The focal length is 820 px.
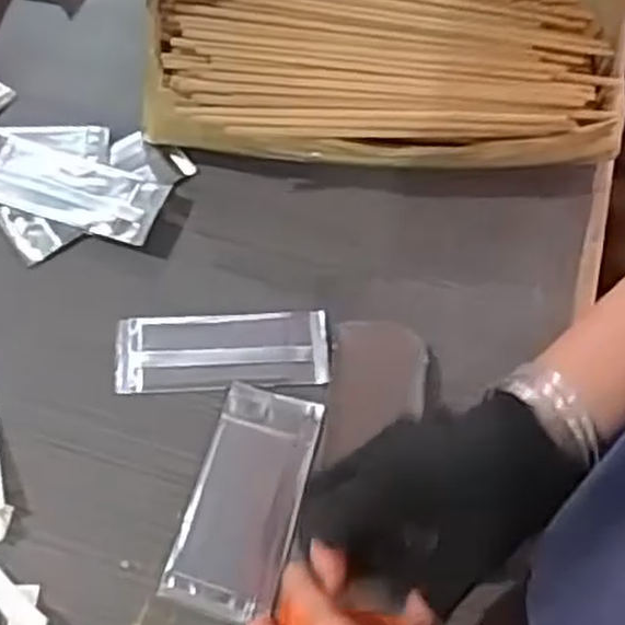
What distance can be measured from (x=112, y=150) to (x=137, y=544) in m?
0.258

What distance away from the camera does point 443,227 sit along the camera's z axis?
1.757ft

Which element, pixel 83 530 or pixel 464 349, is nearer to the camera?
pixel 83 530

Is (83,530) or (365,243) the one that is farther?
(365,243)

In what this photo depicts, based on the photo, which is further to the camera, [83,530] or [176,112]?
[176,112]

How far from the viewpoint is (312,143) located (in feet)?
1.654

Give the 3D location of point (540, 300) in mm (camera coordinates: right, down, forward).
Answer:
(140, -8, 511)

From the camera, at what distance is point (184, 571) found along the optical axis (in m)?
0.426

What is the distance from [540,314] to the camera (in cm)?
50.7

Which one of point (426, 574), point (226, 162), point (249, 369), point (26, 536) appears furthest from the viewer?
point (226, 162)

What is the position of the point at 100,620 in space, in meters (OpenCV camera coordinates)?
(-0.110, 0.158, 0.417)

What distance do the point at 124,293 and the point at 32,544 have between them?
6.08 inches

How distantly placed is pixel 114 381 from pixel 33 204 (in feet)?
0.427

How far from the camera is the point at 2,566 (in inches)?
16.58

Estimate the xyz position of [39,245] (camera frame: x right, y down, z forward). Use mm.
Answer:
(-172, -42, 504)

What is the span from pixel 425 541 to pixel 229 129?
267 millimetres

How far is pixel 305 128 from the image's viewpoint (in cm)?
49.9

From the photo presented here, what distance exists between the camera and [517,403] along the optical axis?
387mm

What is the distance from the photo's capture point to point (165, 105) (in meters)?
0.507

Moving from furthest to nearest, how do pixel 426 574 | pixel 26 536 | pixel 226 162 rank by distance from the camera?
pixel 226 162, pixel 26 536, pixel 426 574

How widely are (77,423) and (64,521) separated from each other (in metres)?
0.056

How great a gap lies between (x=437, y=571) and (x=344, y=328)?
0.168 metres

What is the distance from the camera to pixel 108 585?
1.391ft
